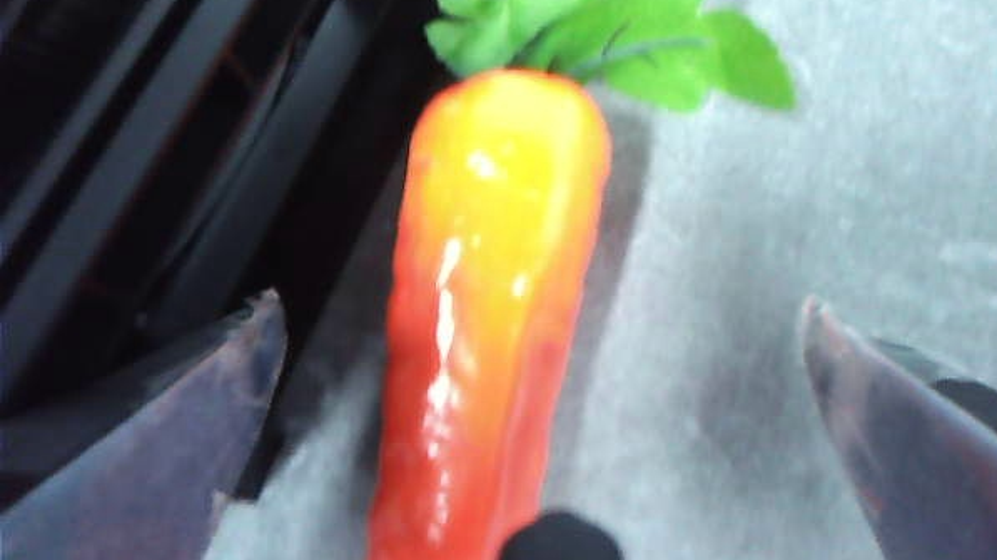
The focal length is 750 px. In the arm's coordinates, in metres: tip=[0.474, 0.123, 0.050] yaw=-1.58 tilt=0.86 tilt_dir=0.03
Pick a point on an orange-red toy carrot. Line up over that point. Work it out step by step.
Orange-red toy carrot: pixel (486, 295)
Spot straight below the gripper: (547, 320)
Offset right in the image ≈ -0.010 m
Offset up in the image ≈ 0.003 m
Image right, in the arm's axes = (cos(yaw), sin(yaw)) = (cos(-1.58), sin(-1.58)) = (-0.009, -1.000)
Image up, in the arm's axes = (-sin(yaw), cos(yaw)) = (1.000, -0.009)
Move = offset right * image right + offset up * image up = -0.010 * (-0.009, -1.000) + 0.003 * (1.000, -0.009) = (0.003, 0.010) m
New position = tip + move = (0.474, 0.123) + (0.003, 0.010) = (0.477, 0.133) m
Distance to move = sqrt(0.003^2 + 0.010^2) = 0.010 m
Lined up to begin with (within 0.02 m)? 0.010 < 0.02, so yes
